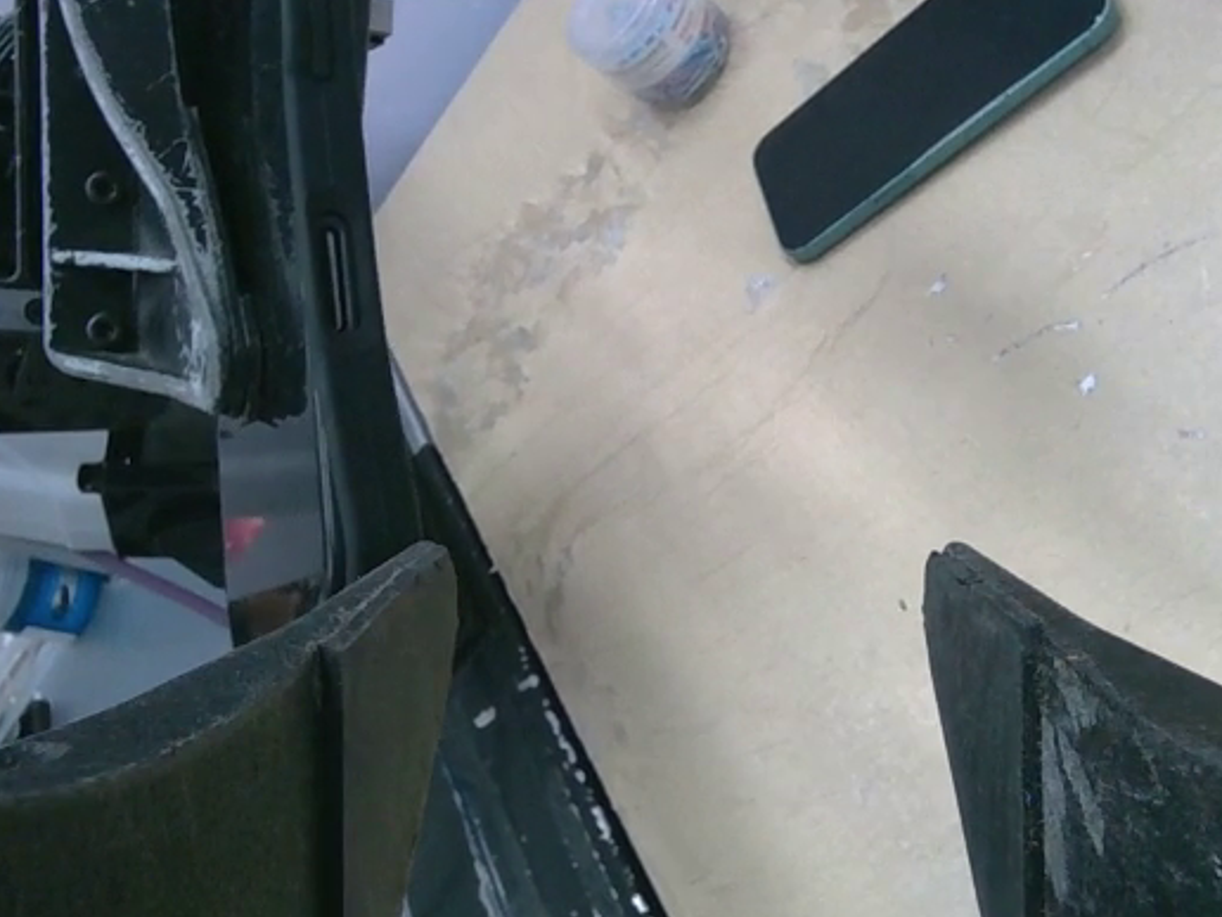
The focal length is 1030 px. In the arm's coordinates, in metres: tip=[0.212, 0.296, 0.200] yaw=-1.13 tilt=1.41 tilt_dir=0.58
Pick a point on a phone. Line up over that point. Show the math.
Phone: at (1017, 17)
Spot straight below the gripper: (1149, 747)
Error right in the picture ≈ 0.010 m (measured parallel to the ground, though from here the point appears left of the landing spot)
Error up in the picture ≈ 0.253 m
Picture right, in the arm's axes = (cos(yaw), sin(yaw)) = (cos(-1.13), sin(-1.13)) = (0.427, -0.904)
Picture up, in the arm's axes = (-sin(yaw), cos(yaw)) = (0.904, 0.427)
Move = error right * picture right + error up * picture up = 0.010 * (0.427, -0.904) + 0.253 * (0.904, 0.427) = (0.233, 0.099) m
Goal = tip + move = (0.212, 0.296) + (0.233, 0.099) = (0.445, 0.395) m
Length of the move = sqrt(0.233^2 + 0.099^2) = 0.253 m
Lined up already (within 0.02 m)? 0.253 >= 0.02, so no
